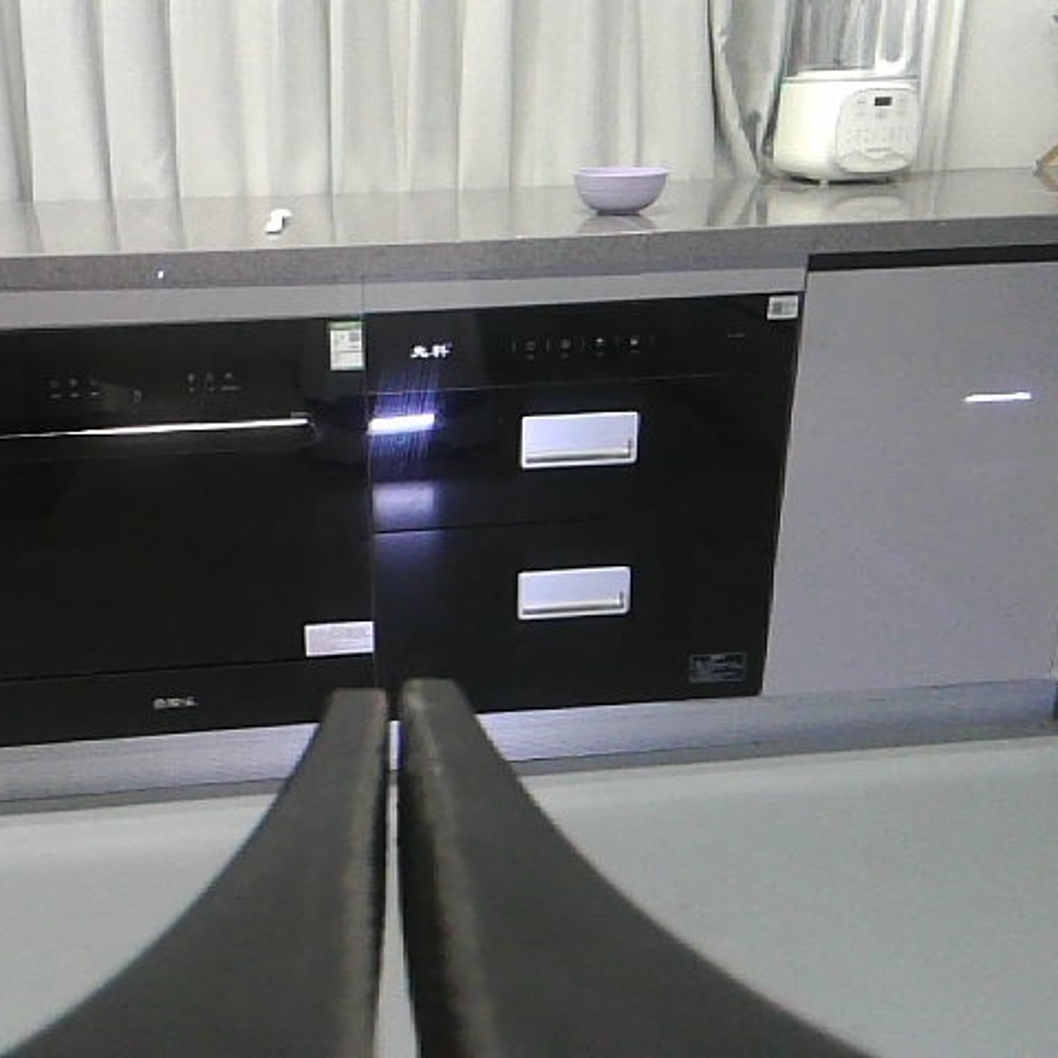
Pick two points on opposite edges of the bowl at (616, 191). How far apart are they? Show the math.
Physical size ≈ 11.4 cm
Endpoints: (578, 191), (662, 191)
Size in pixels = 662 - 578 = 84 px
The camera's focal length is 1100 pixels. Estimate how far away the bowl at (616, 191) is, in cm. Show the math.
Depth = focal length · physical size / size in pixels = 1100 · 11.4 / 84 = 149.3 cm
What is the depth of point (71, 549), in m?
1.506
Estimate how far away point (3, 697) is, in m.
1.583
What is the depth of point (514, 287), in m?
1.430
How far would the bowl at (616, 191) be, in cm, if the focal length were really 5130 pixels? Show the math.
Depth = focal length · physical size / size in pixels = 5130 · 11.4 / 84 = 696.2 cm
